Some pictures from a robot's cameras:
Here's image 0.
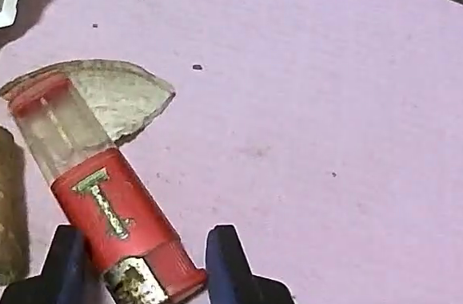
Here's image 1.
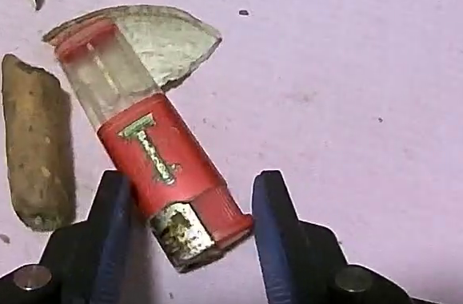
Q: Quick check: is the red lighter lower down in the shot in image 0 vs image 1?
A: yes
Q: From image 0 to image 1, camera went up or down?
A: down
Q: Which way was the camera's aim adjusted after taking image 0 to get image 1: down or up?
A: down
